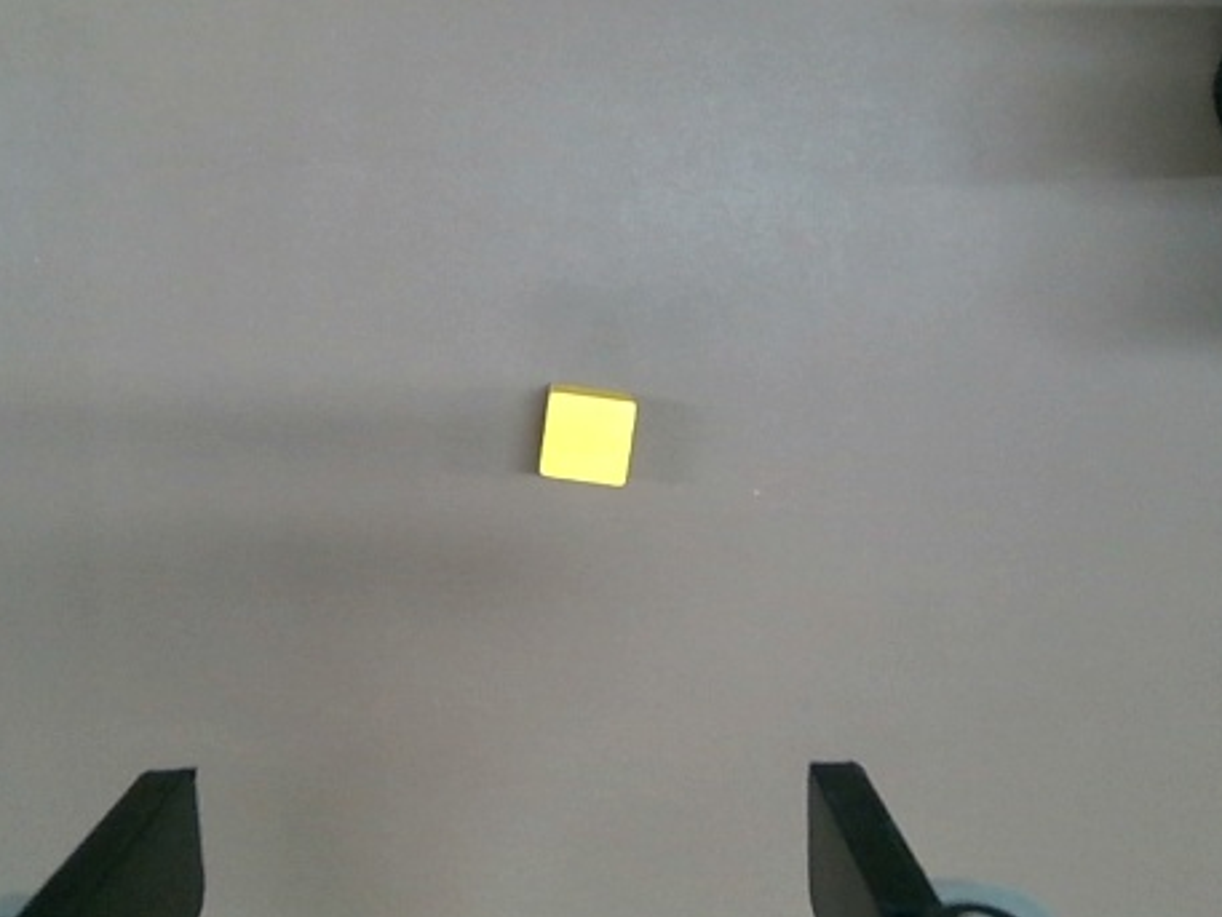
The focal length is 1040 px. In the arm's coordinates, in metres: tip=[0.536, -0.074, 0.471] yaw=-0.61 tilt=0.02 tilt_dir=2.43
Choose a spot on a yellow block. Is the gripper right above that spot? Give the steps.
Yellow block: at (589, 437)
Where the gripper would land: (564, 427)
Error right in the picture ≈ 0.014 m
Error up in the picture ≈ -0.006 m
Picture right, in the arm's axes = (cos(yaw), sin(yaw)) = (cos(-0.61), sin(-0.61)) = (0.820, -0.573)
Picture up, in the arm's axes = (-sin(yaw), cos(yaw)) = (0.573, 0.820)
Move = error right × picture right + error up × picture up = 0.014 × (0.820, -0.573) + (-0.006) × (0.573, 0.820) = (0.008, -0.013) m
Goal = tip + move = (0.536, -0.074) + (0.008, -0.013) = (0.544, -0.087) m
Distance to move = √(0.008² + (-0.013)²) = 0.015 m
Lined up (within 0.02 m)? 0.015 < 0.02, so yes
